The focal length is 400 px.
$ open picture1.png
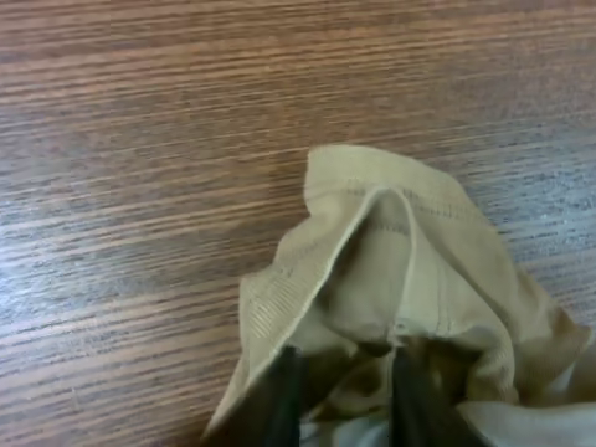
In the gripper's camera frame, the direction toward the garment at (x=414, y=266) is up.
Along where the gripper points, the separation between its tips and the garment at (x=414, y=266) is one centimetre.
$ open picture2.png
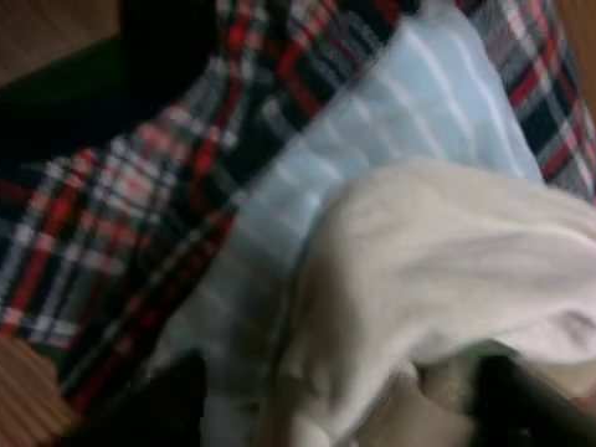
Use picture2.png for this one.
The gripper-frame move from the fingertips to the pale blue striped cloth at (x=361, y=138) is zero centimetres right, four centimetres up and six centimetres forward.
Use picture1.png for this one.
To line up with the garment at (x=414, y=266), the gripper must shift right.
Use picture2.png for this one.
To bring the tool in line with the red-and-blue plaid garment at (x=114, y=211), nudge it left.
